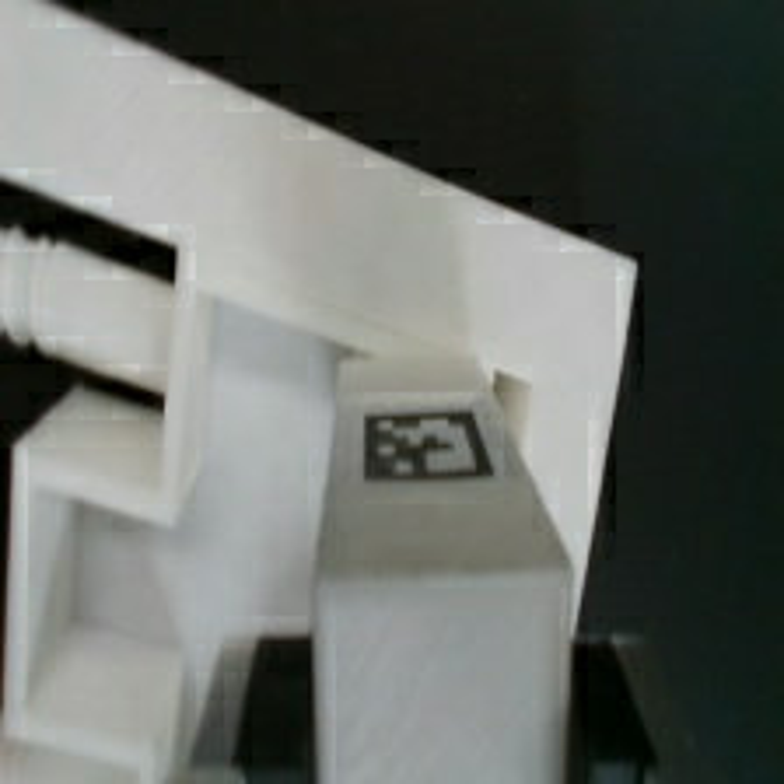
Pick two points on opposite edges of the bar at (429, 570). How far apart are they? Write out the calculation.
Real size ≈ 2.9 cm
Opposite edges: (320, 570), (568, 570)
Size in pixels = 568 − 320 = 248 px
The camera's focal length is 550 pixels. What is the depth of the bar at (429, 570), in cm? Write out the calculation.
Depth = focal length × real size / size in pixels = 550 × 2.9 / 248 = 6.4 cm
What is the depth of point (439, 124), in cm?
14.7
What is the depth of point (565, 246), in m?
0.126
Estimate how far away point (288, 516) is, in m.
0.155
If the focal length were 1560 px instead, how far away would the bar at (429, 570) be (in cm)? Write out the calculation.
Depth = focal length × real size / size in pixels = 1560 × 2.9 / 248 = 18.2 cm
